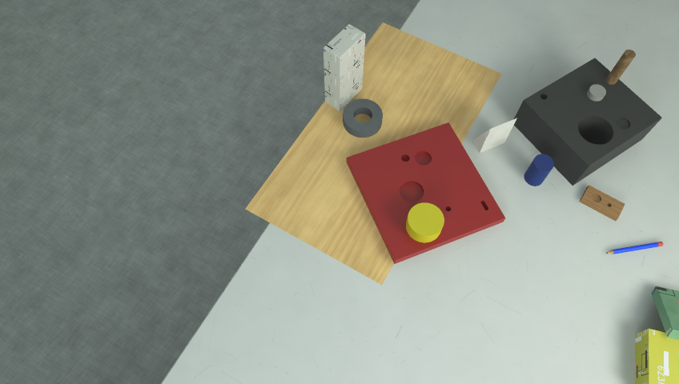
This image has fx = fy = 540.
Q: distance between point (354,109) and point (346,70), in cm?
about 7.8 cm
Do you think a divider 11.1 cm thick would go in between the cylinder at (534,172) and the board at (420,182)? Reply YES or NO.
NO
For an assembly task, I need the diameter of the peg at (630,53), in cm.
about 1.7 cm
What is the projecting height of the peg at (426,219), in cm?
about 2.6 cm
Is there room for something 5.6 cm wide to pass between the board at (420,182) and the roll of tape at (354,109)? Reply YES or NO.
NO
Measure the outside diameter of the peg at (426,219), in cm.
about 5.4 cm
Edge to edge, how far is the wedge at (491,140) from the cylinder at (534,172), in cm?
about 6.1 cm
